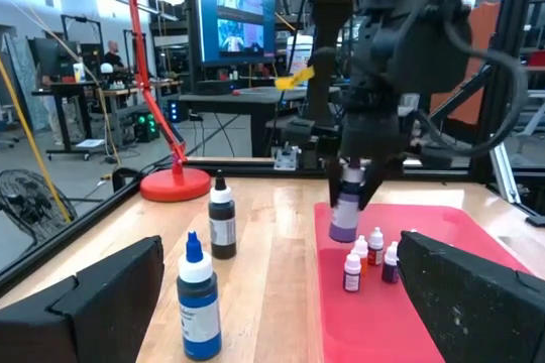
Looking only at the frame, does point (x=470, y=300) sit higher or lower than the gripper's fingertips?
Lower.
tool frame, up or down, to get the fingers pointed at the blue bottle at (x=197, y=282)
Down.
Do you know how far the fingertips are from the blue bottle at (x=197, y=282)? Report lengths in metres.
About 0.175 metres.
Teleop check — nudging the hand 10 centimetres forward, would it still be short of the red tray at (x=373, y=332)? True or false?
True.
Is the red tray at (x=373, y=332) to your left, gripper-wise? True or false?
False.
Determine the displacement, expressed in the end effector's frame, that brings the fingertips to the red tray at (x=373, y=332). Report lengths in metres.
Right by 0.114 metres / down by 0.191 metres / forward by 0.155 metres.
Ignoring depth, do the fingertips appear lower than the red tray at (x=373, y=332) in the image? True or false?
False.
